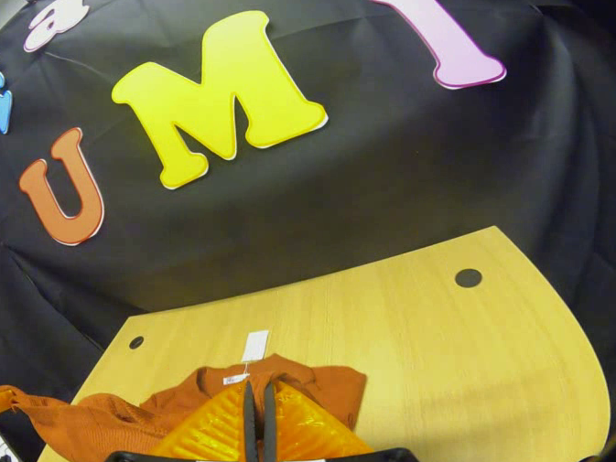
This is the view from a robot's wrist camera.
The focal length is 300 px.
the depth at point column 189, row 372?
a: 489 mm
b: 922 mm
Answer:
a: 489 mm
Quick one: depth of point column 89, row 271?
a: 1116 mm
b: 630 mm
Answer:
b: 630 mm
Which one's further back, point column 65, row 155 or point column 457, row 315?
a: point column 65, row 155
b: point column 457, row 315
Answer:
a: point column 65, row 155
Check: point column 414, row 338 nearer than 300 mm to camera?
a: No
b: Yes
Answer:
a: No
Tell me how far into the scene point column 213, row 141 sits, measured from the camera.
a: 498 mm
b: 1069 mm
Answer:
a: 498 mm
what is distance of point column 37, row 309 to the camera
a: 656 mm
b: 307 mm
Answer:
a: 656 mm
Say how far point column 414, row 338 is from point column 37, row 309.
a: 1139 mm
b: 1722 mm
Answer:
a: 1139 mm
